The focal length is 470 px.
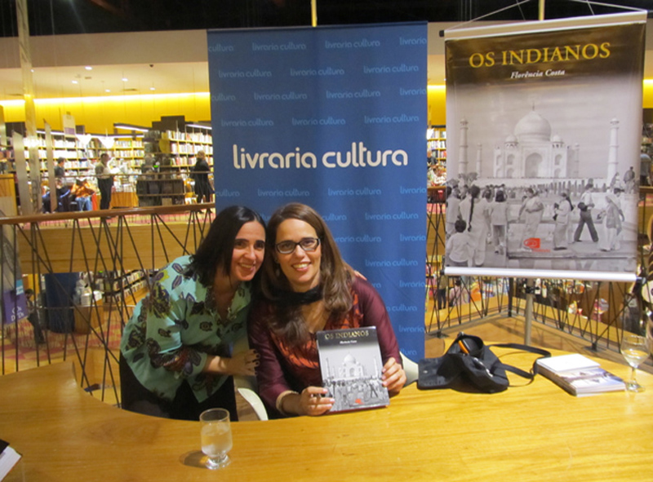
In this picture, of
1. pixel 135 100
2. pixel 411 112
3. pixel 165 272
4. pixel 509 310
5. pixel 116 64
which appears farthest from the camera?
pixel 135 100

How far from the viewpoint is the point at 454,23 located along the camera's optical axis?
8727mm

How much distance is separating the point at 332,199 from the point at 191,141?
12.1m

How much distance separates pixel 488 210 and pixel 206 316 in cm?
152

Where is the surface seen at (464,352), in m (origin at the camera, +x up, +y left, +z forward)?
(-0.40, -0.49, 1.66)

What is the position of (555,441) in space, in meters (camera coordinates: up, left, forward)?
(-0.55, -0.63, 1.29)

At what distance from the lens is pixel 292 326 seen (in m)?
1.77

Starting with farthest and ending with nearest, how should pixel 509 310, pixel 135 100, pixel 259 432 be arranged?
1. pixel 135 100
2. pixel 509 310
3. pixel 259 432

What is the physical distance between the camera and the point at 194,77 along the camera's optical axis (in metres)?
11.0

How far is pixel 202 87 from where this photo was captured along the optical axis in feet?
40.8

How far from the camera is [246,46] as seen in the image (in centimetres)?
217

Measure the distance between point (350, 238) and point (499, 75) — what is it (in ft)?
3.64

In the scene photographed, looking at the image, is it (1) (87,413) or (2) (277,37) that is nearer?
(1) (87,413)

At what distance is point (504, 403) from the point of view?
1.50m

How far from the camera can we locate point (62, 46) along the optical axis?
9.31 m

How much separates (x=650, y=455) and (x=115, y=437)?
146 centimetres

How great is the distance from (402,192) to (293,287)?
0.75 meters

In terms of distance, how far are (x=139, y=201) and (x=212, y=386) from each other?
28.3ft

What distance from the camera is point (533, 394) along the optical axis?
1562mm

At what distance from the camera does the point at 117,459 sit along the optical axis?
4.14 feet

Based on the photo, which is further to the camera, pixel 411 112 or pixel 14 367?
pixel 14 367

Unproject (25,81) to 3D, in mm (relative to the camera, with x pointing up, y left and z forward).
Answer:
(2297, 4341, 6766)
